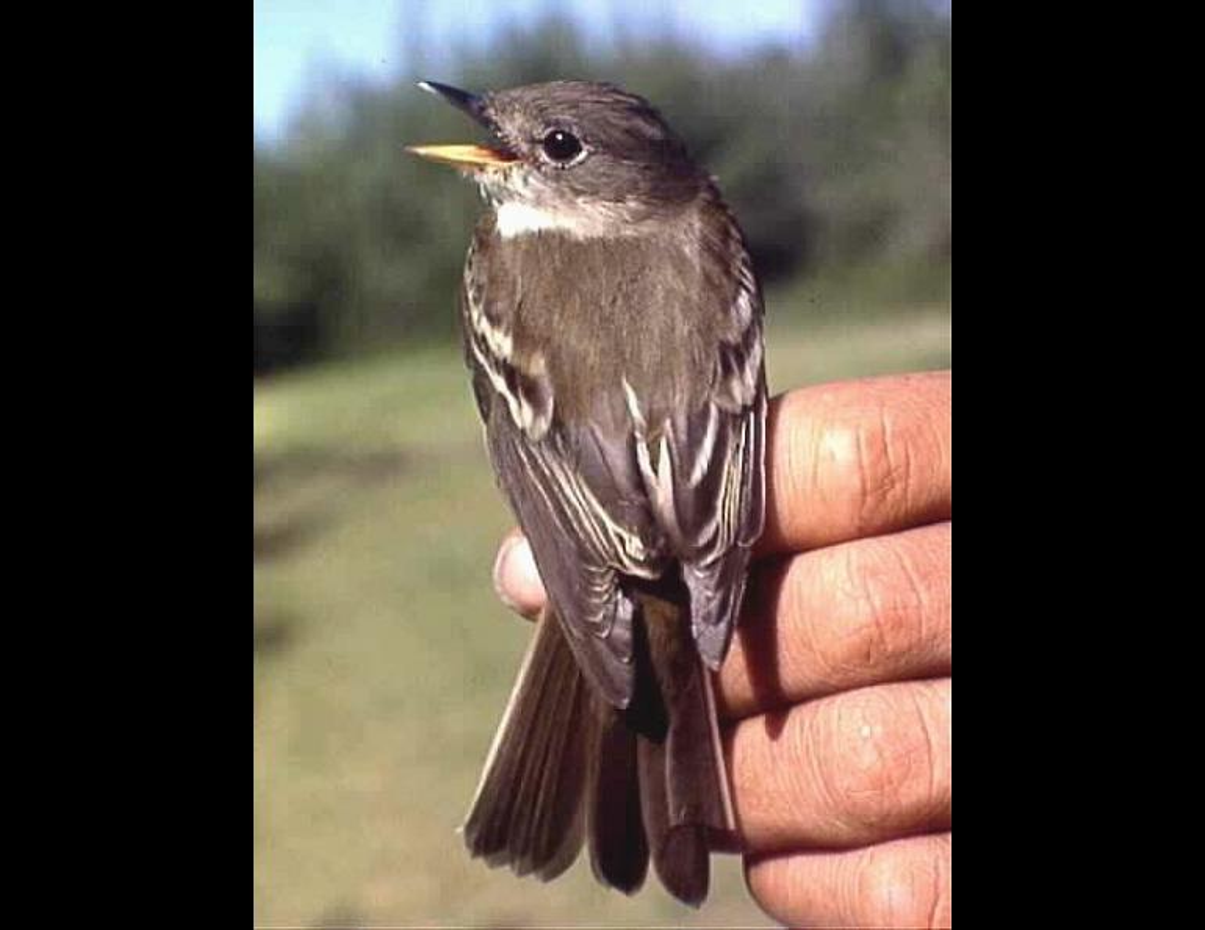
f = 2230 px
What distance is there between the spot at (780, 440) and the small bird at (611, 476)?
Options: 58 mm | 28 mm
28 mm
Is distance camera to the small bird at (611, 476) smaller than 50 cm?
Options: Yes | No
Yes
